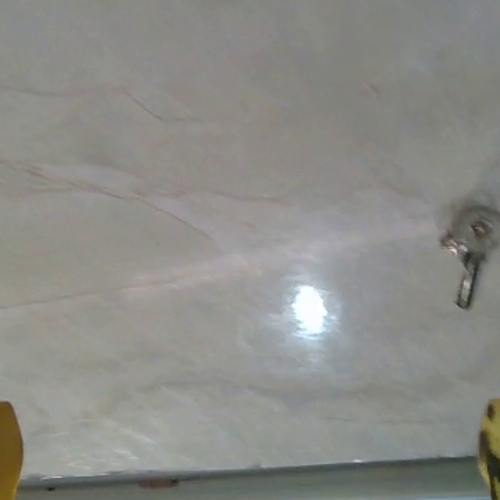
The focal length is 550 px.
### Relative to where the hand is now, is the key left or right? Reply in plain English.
Relative to my fingers, the key is on my right.

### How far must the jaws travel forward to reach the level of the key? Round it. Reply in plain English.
Looking down the gripper's axis, the fingertips are behind the key by 8 cm.

